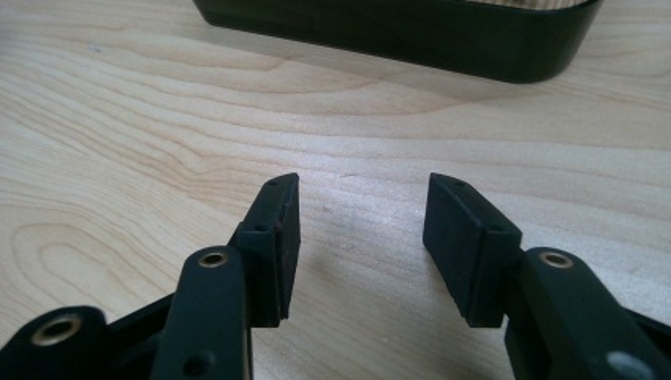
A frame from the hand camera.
Point 122,217 lies at roughly 0.143 m from the camera.
The depth at the black tray @ 412,30 is 0.134 m.
Subtracting the depth of point 485,317 from that of point 396,51 gives 0.074 m.
The distance from the camera to point 268,246 is 0.069 m.
As the crow flies, point 239,219 to the black tray @ 412,30 is 0.099 m.
The range from the camera to point 538,34 is 0.111 m.
